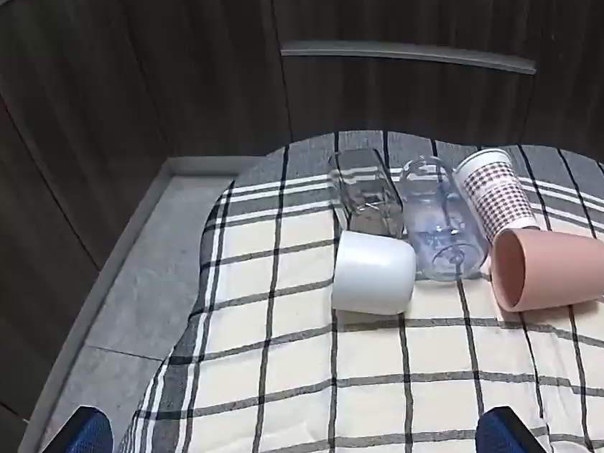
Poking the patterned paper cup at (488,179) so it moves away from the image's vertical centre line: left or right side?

left

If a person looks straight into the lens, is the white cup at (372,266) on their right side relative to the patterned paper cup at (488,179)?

yes

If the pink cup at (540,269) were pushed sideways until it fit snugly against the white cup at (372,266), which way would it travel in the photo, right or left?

left

